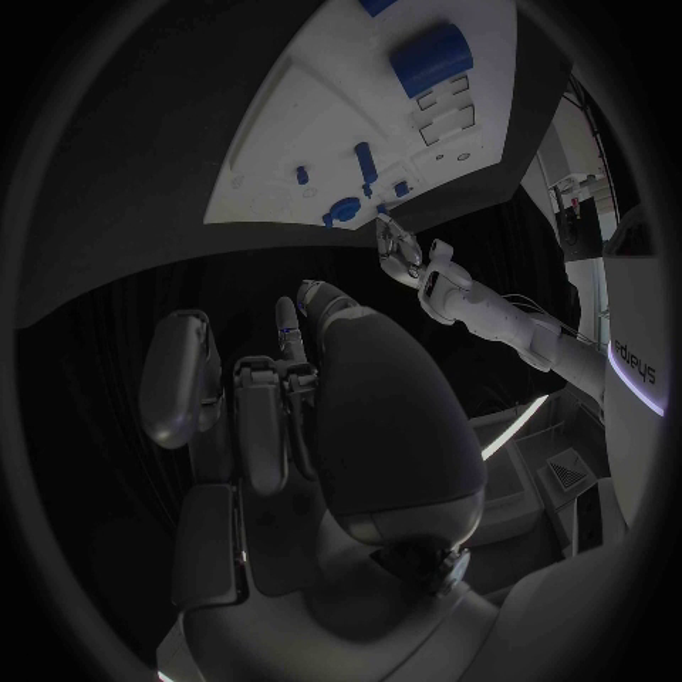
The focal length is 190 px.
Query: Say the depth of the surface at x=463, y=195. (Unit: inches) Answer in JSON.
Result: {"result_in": 15.6}
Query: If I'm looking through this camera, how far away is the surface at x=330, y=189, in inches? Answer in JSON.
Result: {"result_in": 10.0}
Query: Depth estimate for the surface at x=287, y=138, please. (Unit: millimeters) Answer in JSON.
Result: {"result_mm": 132}
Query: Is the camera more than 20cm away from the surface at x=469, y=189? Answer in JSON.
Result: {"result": true}
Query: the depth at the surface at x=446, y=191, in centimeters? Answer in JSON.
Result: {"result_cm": 36.2}
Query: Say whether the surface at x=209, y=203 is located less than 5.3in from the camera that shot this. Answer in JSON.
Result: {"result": false}
